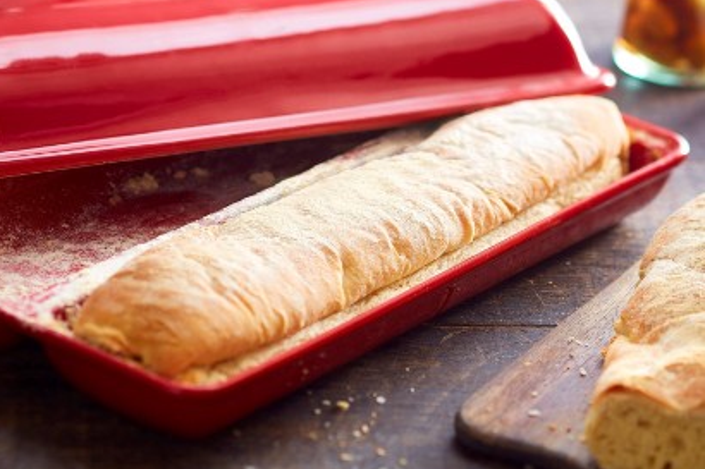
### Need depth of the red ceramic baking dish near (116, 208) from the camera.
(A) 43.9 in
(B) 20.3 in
(A) 43.9 in

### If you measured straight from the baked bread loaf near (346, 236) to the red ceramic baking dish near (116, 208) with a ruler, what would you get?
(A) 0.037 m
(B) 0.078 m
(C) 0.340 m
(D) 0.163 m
(D) 0.163 m

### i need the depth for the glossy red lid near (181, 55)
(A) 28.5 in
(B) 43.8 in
(B) 43.8 in

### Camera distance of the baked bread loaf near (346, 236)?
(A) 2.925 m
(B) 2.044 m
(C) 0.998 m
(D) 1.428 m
(C) 0.998 m

